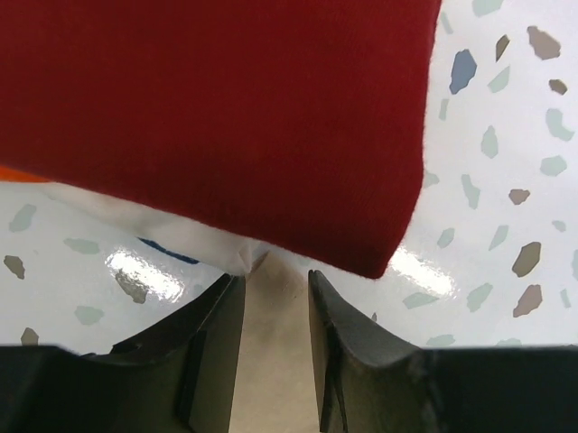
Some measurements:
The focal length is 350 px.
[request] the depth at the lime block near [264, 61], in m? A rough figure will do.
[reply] Not visible.
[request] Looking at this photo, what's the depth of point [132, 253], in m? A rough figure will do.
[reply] 0.17
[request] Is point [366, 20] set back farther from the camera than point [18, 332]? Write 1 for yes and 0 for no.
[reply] 0
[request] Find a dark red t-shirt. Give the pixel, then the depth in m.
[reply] [227, 118], 0.06 meters
